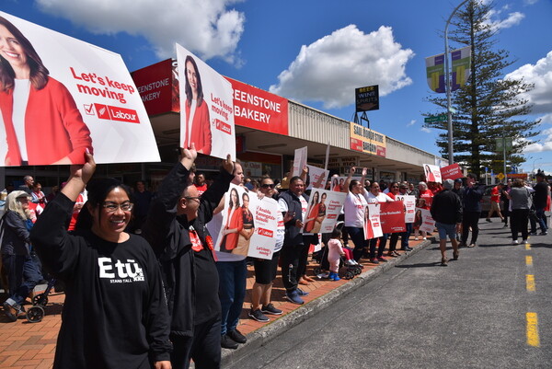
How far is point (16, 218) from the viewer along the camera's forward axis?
505 centimetres

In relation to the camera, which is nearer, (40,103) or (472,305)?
(40,103)

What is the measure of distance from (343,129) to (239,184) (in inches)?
479

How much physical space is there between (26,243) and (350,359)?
445cm

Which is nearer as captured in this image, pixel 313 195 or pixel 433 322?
pixel 433 322

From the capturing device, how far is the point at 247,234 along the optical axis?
396cm

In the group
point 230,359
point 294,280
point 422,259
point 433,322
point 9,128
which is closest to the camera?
point 9,128

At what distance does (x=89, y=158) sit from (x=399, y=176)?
36.2 m

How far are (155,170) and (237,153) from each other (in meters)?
2.99

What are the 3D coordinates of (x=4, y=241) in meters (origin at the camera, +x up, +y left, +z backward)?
(-0.77, 3.65, -5.04)

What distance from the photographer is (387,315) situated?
4918 millimetres

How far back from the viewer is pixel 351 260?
6977mm

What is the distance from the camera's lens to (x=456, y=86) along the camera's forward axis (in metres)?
16.7

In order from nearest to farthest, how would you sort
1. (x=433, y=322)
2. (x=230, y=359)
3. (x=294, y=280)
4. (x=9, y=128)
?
(x=9, y=128) < (x=230, y=359) < (x=433, y=322) < (x=294, y=280)

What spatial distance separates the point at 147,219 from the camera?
221 cm

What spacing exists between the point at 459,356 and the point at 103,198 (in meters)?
3.50

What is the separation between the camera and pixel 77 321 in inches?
66.3

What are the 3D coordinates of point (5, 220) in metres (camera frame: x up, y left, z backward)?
(-0.48, 3.64, -5.04)

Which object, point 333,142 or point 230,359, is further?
point 333,142

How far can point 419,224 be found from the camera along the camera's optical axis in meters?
11.1

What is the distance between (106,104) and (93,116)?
0.39 ft

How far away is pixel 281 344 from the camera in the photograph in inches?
163

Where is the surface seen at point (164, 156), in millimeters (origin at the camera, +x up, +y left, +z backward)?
(991, 4015, -13500)
